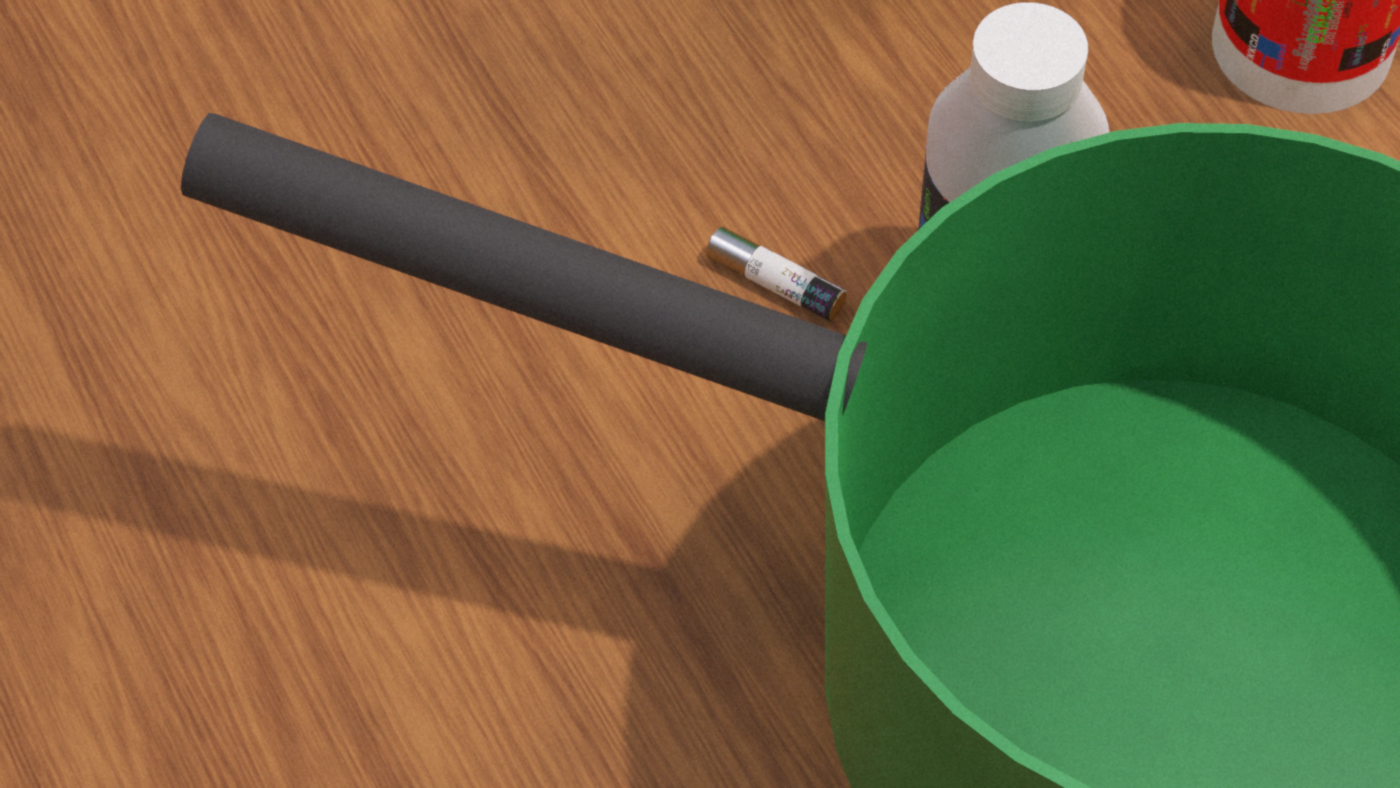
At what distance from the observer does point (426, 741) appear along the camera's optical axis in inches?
27.88

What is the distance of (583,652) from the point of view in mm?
722

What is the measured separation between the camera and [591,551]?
0.74m

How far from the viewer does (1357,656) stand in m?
0.71

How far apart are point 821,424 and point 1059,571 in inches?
3.28

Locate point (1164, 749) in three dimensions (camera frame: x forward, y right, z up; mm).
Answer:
(700, 124, -95)

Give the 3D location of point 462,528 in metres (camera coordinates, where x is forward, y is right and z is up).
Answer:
(0.745, -0.068, -0.038)

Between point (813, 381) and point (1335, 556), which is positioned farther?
point (1335, 556)

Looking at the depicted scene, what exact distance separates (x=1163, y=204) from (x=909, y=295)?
0.08m

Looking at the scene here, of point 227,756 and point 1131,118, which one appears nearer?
point 227,756

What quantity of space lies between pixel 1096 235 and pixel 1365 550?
121 millimetres

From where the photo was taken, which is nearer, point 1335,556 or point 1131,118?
point 1335,556

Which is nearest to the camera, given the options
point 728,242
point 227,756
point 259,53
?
point 227,756

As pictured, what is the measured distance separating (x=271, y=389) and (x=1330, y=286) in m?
0.30

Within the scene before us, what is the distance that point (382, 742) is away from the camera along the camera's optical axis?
0.71 m

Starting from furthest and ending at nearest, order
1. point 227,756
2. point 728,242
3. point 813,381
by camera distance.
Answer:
1. point 728,242
2. point 227,756
3. point 813,381

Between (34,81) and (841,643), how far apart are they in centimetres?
35.2

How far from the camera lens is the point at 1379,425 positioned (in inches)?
29.21

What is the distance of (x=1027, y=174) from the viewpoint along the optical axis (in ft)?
2.19

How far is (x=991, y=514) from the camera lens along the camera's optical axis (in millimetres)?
740

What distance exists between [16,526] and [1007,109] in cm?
30.4

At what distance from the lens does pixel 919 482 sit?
74.6 cm

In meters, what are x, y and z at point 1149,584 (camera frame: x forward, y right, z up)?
(0.727, 0.125, -0.053)
